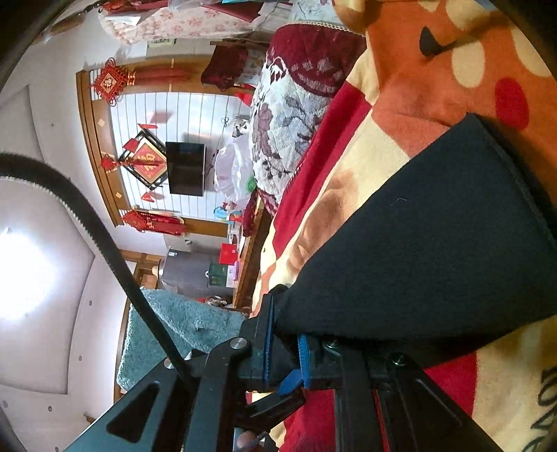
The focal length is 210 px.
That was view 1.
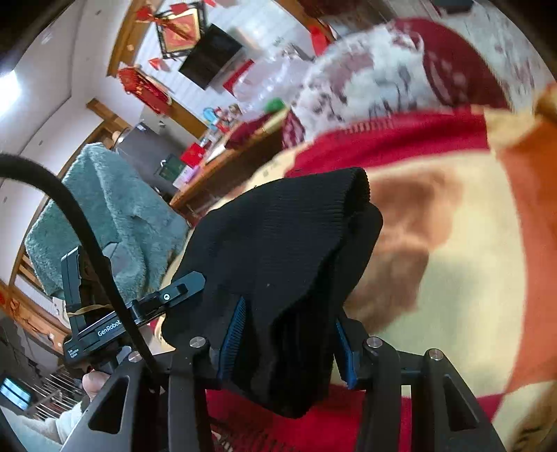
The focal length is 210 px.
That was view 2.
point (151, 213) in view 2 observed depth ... 0.50 metres.
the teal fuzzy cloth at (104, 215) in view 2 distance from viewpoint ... 0.50 metres.
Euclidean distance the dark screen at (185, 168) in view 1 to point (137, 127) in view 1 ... 0.77 metres.
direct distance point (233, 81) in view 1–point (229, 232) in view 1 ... 1.45 metres.
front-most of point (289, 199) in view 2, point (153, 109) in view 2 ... Point (289, 199) in view 2.
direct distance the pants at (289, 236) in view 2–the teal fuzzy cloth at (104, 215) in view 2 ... 0.69 metres.
